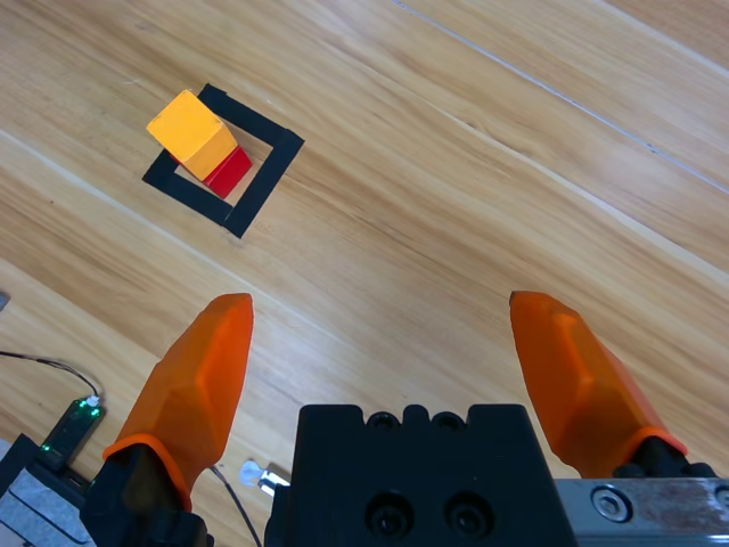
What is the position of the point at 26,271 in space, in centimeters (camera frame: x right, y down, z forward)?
(-28.5, -0.9, 37.3)

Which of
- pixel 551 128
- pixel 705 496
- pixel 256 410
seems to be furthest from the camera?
pixel 551 128

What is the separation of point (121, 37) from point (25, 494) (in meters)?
0.387

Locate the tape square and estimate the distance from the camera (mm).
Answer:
[264,177], 384 mm

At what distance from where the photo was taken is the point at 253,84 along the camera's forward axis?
392mm

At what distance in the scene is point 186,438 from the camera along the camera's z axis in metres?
0.099

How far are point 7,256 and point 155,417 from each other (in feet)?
1.266

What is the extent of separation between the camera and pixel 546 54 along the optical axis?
0.398 meters

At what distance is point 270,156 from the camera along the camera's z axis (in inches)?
15.20

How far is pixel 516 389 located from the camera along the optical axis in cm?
36.9

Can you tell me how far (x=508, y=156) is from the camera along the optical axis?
0.388 meters

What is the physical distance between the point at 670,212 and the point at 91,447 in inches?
20.72

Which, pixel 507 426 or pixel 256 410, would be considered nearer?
pixel 507 426

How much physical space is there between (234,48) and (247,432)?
33.3cm

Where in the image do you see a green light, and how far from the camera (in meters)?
[68, 427], 0.350 meters

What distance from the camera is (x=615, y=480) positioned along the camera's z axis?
7.6 centimetres

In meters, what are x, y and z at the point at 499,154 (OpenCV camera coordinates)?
(0.118, -0.112, 0.388)

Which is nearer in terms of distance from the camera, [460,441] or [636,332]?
[460,441]

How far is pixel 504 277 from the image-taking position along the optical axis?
1.240 feet
